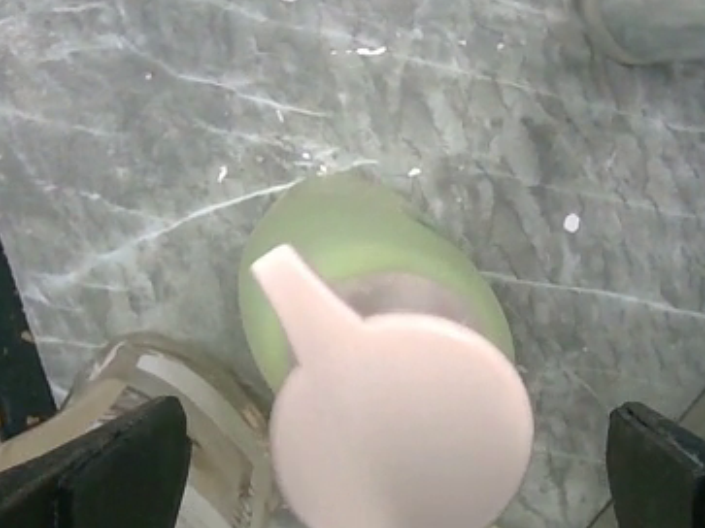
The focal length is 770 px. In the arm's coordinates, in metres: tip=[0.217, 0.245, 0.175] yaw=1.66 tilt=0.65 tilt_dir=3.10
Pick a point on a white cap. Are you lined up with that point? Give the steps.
White cap: pixel (401, 424)
Spot straight below the gripper: (410, 406)
Offset right in the picture ≈ -0.003 m
Offset up in the picture ≈ 0.002 m
Picture right, in the arm's axes = (cos(yaw), sin(yaw)) = (cos(1.66), sin(1.66)) = (-0.089, 0.996)
Picture up, in the arm's axes = (-sin(yaw), cos(yaw)) = (-0.996, -0.089)
Move = offset right · picture right + offset up · picture up = -0.003 · (-0.089, 0.996) + 0.002 · (-0.996, -0.089) = (-0.002, -0.003) m
New position = tip + move = (0.217, 0.245) + (-0.002, -0.003) = (0.215, 0.242) m
Length of the move = √((-0.002)² + (-0.003)²) = 0.004 m
Lined up (within 0.02 m)? 0.004 < 0.02, so yes
